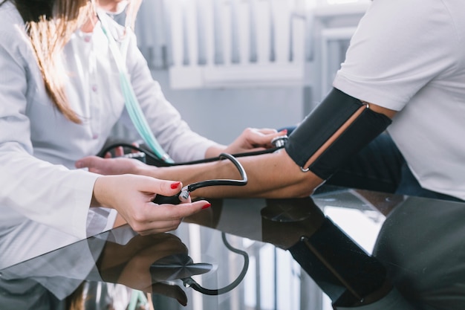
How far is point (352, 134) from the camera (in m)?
0.83
